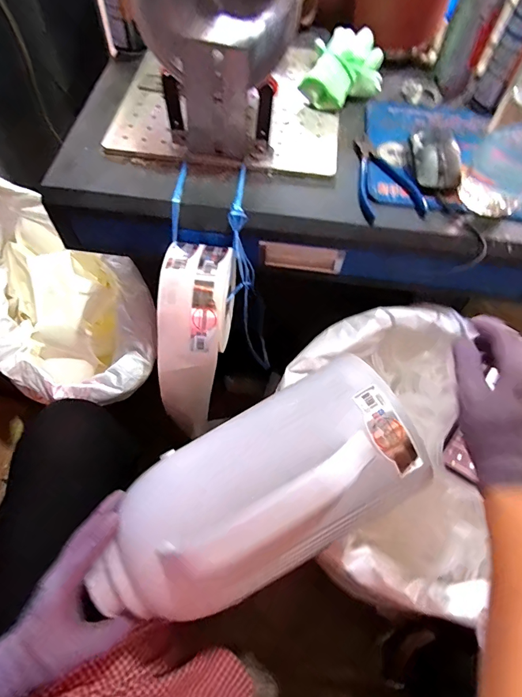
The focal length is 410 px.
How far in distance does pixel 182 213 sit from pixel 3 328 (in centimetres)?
40.7

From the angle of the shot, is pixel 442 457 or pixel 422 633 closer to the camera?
pixel 442 457

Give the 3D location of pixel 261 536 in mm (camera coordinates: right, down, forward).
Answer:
(0, 143, 310)

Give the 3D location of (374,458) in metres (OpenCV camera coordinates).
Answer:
(0.100, 0.098, 0.361)

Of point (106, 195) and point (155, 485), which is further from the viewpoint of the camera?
point (106, 195)

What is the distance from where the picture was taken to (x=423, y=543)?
509mm

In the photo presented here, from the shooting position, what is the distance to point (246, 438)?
408 mm

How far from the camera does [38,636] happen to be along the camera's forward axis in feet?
1.206

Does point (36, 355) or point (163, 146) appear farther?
point (36, 355)

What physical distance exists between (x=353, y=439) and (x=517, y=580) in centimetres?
14.5

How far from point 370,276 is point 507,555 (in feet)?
1.128

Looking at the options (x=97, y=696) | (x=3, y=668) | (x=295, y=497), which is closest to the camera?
(x=295, y=497)

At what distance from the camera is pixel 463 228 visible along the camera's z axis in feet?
1.576

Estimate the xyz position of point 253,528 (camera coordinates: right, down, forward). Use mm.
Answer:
(-6, 137, 311)

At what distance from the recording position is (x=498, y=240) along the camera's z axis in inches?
18.81

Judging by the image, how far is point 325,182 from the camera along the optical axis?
1.674 ft

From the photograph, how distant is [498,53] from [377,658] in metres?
0.979

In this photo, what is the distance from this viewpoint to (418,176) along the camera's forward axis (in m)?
0.497

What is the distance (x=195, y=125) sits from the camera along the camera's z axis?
0.493m

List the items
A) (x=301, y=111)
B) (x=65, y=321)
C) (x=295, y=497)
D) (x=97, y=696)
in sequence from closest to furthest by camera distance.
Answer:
(x=295, y=497), (x=97, y=696), (x=301, y=111), (x=65, y=321)

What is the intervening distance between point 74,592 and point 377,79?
72.3 centimetres

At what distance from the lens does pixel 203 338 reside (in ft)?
1.543

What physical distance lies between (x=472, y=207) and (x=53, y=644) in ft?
2.122
